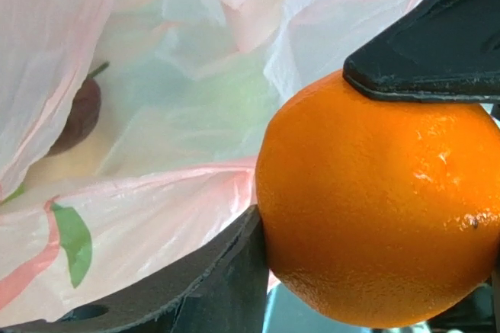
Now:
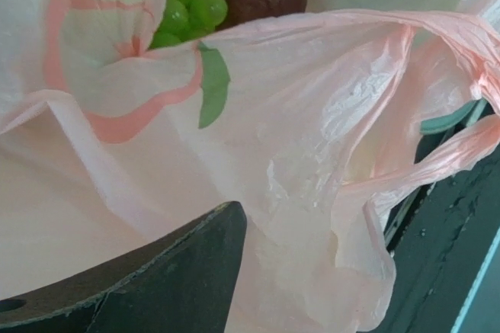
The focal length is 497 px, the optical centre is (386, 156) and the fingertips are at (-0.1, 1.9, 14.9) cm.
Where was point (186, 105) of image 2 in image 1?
[55, 267]
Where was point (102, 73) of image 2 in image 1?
out of view
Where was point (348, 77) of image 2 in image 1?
[213, 220]
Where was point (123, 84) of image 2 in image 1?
out of view
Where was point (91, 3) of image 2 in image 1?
out of view
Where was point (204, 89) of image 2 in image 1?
[65, 247]
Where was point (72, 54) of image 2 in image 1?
out of view
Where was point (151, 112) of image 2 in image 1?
[22, 280]
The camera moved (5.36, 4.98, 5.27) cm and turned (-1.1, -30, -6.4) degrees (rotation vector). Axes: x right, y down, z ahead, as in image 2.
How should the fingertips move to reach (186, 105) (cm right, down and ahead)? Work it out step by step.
In image 1: (55, 267)
Lens distortion: small
Without the rotation = (55, 267) rotated by (1.1, 30, 6.4) degrees = (347, 221)
Disparity in x = 347 − 186 = 161 px
Pixels from centre = 347 − 386 = -39 px
Depth = (focal length × move right − pixels from centre × move ahead) / disparity = (497 × 5.36 − (-39) × 5.27) / 161 = (2663.92 − (-205.53)) / 161 = 2869.45 / 161 = 17.8 cm
Right of the camera = (x − centre x) × depth / focal length = (186 − 386) × 17.8 / 497 = -7.2 cm
Down from the camera = (y − centre y) × depth / focal length = (105 − 156) × 17.8 / 497 = -1.8 cm
From the fingertips = (right, down, depth) − fingertips = (-7.2, -1.8, 17.8) − (-0.1, 1.9, 14.9) = (-7.1, -3.7, 2.9) cm
Would closing now pinch that exact spot? no
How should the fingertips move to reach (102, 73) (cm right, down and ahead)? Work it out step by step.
In image 1: out of view, so can't triangulate
Depth ≈ 18.6 cm
Right of the camera ≈ -10.8 cm
Down from the camera ≈ -3.1 cm
From the fingertips = (right, down, depth) − fingertips = (-10.8, -3.1, 18.6) − (-0.1, 1.9, 14.9) = (-10.7, -5.0, 3.7) cm
Would closing now pinch that exact spot? no
